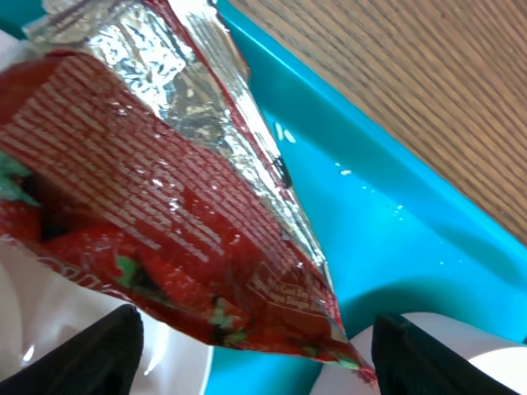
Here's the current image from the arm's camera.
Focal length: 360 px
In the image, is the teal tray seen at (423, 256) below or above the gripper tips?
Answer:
above
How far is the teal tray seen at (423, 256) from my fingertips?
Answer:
roughly 101 millimetres
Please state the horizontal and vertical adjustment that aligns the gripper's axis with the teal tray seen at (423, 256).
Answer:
right: 75 millimetres, then down: 23 millimetres
